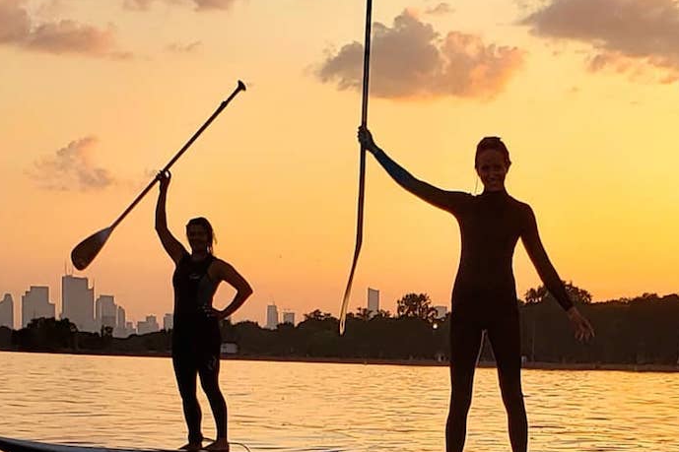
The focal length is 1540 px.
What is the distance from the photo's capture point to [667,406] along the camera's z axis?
3938 cm

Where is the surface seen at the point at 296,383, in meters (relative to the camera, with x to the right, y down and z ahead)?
(-1.72, 6.28, 61.14)

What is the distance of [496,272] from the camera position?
438 inches

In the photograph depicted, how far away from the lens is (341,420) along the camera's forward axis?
2727 cm

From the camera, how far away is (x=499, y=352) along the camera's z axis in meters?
11.1

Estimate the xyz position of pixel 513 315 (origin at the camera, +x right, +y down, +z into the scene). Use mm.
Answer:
(1269, 653, 11241)

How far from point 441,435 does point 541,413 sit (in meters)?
10.5

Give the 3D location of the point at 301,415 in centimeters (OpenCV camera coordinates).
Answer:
(-74, 364, 2957)

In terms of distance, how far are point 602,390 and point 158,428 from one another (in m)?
38.7

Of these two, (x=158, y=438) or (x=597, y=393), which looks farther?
(x=597, y=393)

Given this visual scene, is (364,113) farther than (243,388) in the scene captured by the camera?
No

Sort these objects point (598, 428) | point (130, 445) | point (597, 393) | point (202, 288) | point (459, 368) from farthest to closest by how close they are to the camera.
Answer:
point (597, 393) > point (598, 428) > point (130, 445) > point (202, 288) > point (459, 368)

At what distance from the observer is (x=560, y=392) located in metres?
53.2

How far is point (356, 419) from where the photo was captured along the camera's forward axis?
91.2 feet

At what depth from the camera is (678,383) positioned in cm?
8018

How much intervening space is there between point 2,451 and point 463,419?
6972 millimetres

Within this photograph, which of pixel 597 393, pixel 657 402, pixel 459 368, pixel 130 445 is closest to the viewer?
pixel 459 368

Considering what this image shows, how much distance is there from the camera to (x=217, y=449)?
621 inches

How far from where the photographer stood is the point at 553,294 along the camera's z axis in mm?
11134

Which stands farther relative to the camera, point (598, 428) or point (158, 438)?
point (598, 428)

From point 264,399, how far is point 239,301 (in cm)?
2300

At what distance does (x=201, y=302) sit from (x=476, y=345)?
5.13 m

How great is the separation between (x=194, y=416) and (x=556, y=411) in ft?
63.4
